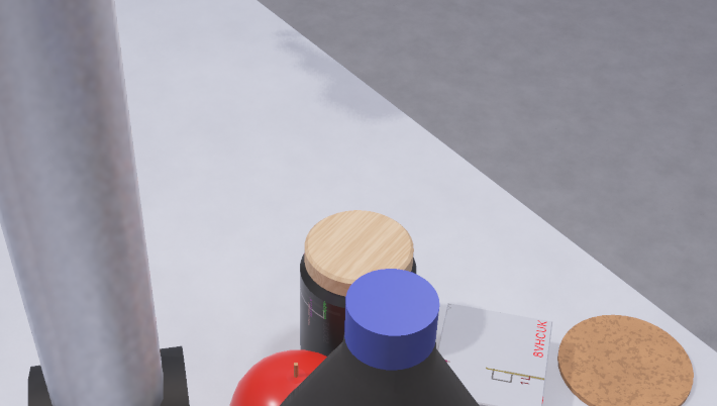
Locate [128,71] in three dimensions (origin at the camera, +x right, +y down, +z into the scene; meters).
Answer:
(-0.206, -0.118, 1.002)

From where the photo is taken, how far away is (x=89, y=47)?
1.127 feet

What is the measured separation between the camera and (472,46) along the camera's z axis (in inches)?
100.21

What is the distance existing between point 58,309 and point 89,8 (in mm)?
147

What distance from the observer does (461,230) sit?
2.791ft

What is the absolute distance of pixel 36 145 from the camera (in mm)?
362

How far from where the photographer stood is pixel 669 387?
0.732m

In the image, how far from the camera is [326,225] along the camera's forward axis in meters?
0.695

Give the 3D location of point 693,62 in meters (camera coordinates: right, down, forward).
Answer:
(0.763, -0.321, 2.527)

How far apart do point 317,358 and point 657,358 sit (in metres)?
0.246

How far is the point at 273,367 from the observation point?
2.124 ft

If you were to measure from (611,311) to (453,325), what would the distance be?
0.426 ft

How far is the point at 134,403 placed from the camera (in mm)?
503

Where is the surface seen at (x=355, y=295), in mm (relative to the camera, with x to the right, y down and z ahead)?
(-1, 30, 356)

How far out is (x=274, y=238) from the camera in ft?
2.748

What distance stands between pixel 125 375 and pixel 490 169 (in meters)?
1.765

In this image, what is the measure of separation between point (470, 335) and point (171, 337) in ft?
0.664
